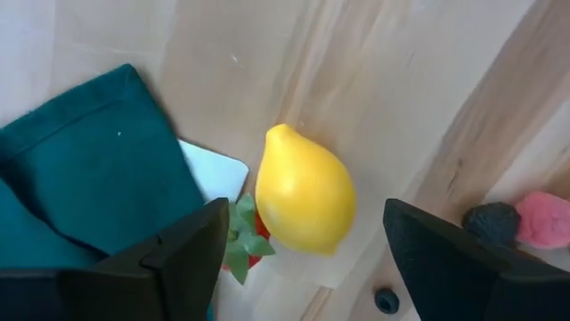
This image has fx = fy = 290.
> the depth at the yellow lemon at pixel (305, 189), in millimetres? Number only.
117
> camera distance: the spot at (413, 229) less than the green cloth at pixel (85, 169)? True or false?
True
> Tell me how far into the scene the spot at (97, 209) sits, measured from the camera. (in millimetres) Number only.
145
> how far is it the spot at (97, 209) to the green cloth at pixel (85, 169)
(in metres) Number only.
0.022
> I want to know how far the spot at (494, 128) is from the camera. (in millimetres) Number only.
143
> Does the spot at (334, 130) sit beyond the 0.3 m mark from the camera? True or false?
False
